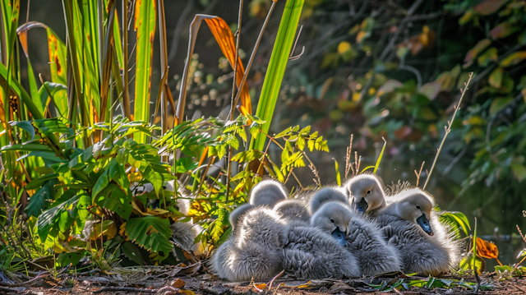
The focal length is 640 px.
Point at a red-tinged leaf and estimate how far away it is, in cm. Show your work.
Pixel: (229, 53)
Edge pixels: (214, 16), (251, 113)
Size in pixels = √((251 - 214)² + (113 - 16)²) = 104 px
Physical size ≈ 18.4 cm
Depth = focal length · physical size / size in pixels = 640 · 18.4 / 104 = 113.2 cm
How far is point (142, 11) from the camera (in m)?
1.176
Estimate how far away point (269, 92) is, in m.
1.184
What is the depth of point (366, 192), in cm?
105.7
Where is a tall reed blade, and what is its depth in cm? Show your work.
Pixel: (226, 50)
Edge pixels: (180, 122), (217, 16)
Size in pixels = √((217 - 180)² + (122 - 16)²) = 112 px
Physical size ≈ 19.9 cm
Depth = focal length · physical size / size in pixels = 640 · 19.9 / 112 = 113.7 cm
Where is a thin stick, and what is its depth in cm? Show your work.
Pixel: (449, 128)
Edge pixels: (422, 189), (472, 71)
Size in pixels = √((472 - 422)² + (189 - 71)²) = 128 px
Physical size ≈ 23.2 cm
Depth = focal length · physical size / size in pixels = 640 · 23.2 / 128 = 116.0 cm
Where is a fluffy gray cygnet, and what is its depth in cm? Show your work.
Pixel: (357, 237)
Edge pixels: (321, 206), (399, 270)
Size in pixels = √((399 - 321)² + (270 - 206)²) = 101 px
Physical size ≈ 15.2 cm
Depth = focal length · physical size / size in pixels = 640 · 15.2 / 101 = 96.3 cm
